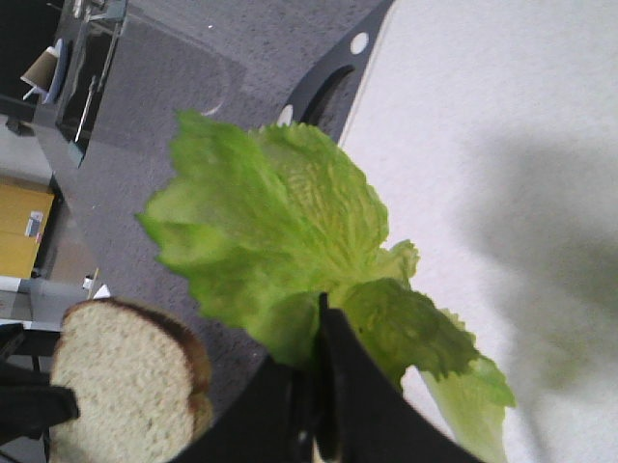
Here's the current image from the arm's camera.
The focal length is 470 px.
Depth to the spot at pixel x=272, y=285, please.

10.5 cm

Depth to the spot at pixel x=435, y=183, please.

25.4 cm

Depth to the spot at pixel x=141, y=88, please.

72.1 cm

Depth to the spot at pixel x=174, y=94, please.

60.2 cm

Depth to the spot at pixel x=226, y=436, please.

6.7 cm

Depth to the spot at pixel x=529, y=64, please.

22.5 cm

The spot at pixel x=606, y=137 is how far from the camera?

19.2 cm

